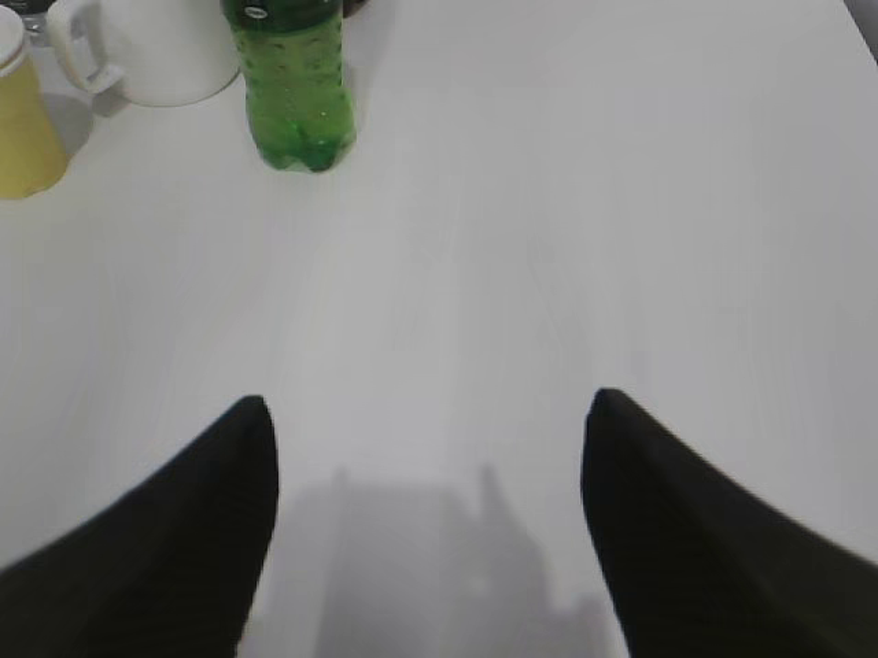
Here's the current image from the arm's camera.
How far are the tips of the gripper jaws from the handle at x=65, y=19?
33.2cm.
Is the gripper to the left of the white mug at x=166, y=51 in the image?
No.
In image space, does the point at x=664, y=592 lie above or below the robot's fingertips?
Below.
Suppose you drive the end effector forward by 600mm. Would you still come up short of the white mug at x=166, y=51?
No.
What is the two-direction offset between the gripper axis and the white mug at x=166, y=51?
Left: 14.8cm / up: 4.4cm.
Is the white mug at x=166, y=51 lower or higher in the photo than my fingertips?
Higher.
